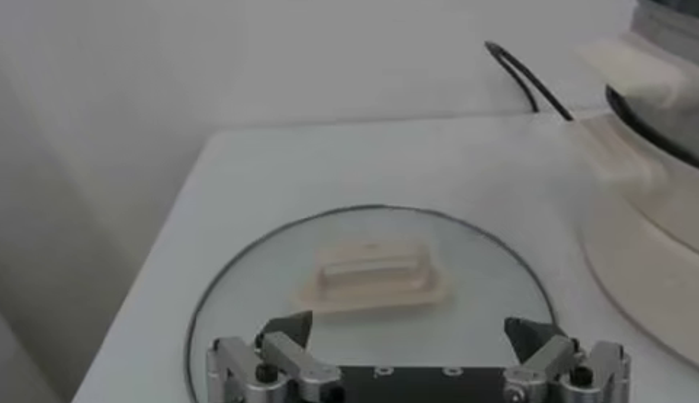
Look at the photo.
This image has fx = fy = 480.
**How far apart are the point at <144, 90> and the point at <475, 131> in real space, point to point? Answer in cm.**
approximately 42.5 centimetres

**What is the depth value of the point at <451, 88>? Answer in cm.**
approximately 62.9 centimetres

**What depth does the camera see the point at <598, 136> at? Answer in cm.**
approximately 33.2 centimetres

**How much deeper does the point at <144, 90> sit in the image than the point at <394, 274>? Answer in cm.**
approximately 28.0 centimetres

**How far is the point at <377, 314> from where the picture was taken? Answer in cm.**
approximately 36.8 centimetres

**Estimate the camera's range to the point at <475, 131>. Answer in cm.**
approximately 61.1 centimetres

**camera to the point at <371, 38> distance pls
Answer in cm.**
approximately 59.3 centimetres

